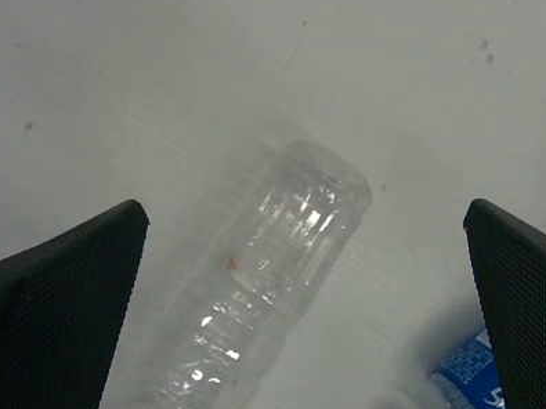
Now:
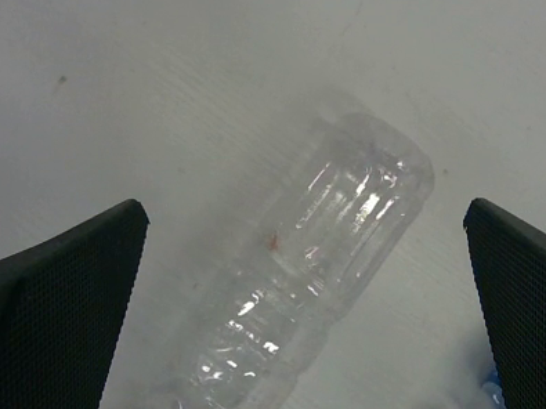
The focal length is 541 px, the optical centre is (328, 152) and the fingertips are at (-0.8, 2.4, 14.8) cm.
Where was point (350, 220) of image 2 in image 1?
[296, 235]
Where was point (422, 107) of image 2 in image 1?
[356, 130]
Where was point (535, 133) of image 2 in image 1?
[462, 147]
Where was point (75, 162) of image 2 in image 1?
[43, 200]
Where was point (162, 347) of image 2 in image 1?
[133, 365]
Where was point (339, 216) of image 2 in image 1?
[289, 233]
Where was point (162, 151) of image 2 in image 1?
[124, 185]
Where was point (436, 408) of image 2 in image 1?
[389, 402]
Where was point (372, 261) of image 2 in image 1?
[319, 271]
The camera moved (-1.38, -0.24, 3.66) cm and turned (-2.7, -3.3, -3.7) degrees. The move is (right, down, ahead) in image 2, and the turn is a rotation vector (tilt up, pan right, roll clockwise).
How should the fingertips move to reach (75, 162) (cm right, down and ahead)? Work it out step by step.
Same point in image 1: (43, 200)
Lens distortion: small
With the camera's turn undone = (43, 200) rotated by (2.7, 3.3, 3.7) degrees = (81, 156)
Shift in x = 81 − 75 = 6 px, too small to triangulate
Depth ≈ 28.1 cm
Right of the camera ≈ -13.3 cm
Down from the camera ≈ 0.5 cm
From the fingertips = (right, down, depth) − fingertips = (-13.3, 0.5, 28.1) − (-0.8, 2.4, 14.8) = (-12.5, -1.9, 13.3) cm
Between the fingers? no
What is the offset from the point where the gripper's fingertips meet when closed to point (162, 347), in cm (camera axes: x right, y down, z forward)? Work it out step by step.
Same point in image 1: (133, 365)
Lens distortion: small
With the camera's turn undone = (133, 365) rotated by (2.7, 3.3, 3.7) degrees = (158, 321)
Shift in y = 321 − 347 = -26 px
Pixels from centre = 321 − 152 = 169 px
Depth = (focal length × move down − pixels from centre × move ahead) ÷ shift = (541 × (-0.24) − 169 × 3.66) ÷ (-26) = (-129.84 − 618.54) ÷ (-26) = -748.38 ÷ (-26) = 28.8 cm
Right of the camera = (x − centre x) × depth ÷ focal length = (162 − 328) × 28.8 ÷ 541 = -8.8 cm
Down from the camera = (y − centre y) × depth ÷ focal length = (347 − 152) × 28.8 ÷ 541 = 10.4 cm
From the fingertips = (right, down, depth) − fingertips = (-8.8, 10.4, 28.8) − (-0.8, 2.4, 14.8) = (-8.0, 8.0, 14.0) cm
Between the fingers? no
